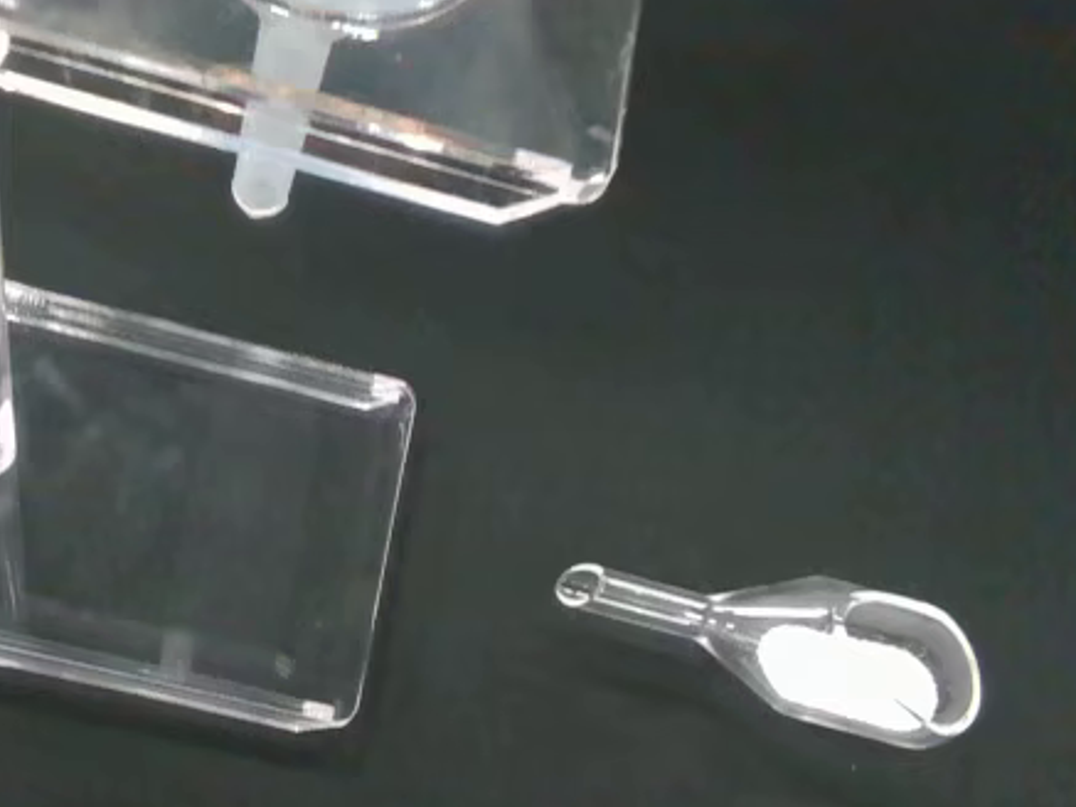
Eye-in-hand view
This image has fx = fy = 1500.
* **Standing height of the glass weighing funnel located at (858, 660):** 19 millimetres
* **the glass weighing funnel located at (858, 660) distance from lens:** 370 millimetres
